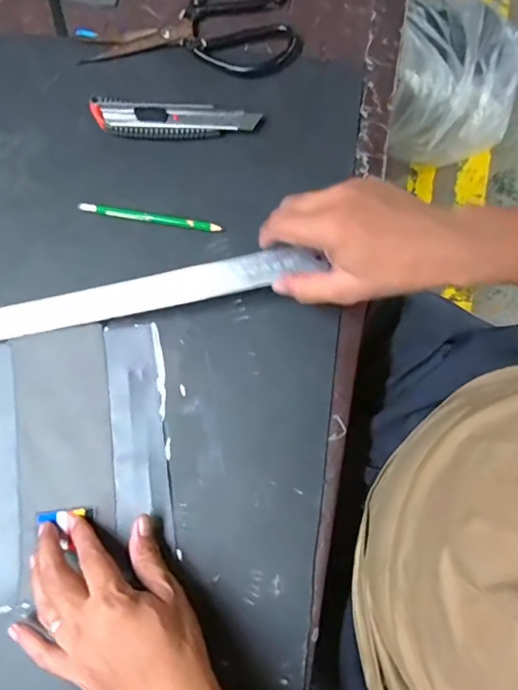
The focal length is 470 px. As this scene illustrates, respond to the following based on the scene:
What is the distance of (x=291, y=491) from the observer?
39.4 centimetres

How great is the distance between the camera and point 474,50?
1.144 metres

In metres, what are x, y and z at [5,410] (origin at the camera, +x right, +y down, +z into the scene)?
(-0.225, 0.058, 0.417)

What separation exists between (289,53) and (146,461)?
420 mm

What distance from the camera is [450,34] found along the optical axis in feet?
3.881

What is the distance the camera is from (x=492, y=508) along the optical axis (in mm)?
285

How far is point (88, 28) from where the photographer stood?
506 millimetres

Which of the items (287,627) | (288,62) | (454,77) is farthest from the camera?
(454,77)

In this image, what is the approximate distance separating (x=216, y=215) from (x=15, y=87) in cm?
25.5

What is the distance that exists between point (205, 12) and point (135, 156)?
18.4cm

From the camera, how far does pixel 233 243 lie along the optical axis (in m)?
0.440

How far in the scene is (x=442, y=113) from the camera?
1.154m

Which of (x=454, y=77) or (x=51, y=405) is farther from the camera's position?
(x=454, y=77)

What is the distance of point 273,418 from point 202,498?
90mm

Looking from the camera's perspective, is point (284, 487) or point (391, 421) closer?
point (284, 487)

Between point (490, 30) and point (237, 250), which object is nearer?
point (237, 250)

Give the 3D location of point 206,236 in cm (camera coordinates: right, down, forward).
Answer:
(-4.9, -10.2, 44.2)

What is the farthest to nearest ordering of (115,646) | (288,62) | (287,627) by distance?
(288,62), (287,627), (115,646)

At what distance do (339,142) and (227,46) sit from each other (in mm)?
157

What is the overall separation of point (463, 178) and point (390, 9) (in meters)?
0.889

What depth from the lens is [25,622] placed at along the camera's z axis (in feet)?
1.204

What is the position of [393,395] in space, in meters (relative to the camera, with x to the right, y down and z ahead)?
(0.135, 0.051, 0.473)

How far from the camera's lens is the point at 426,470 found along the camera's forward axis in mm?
355
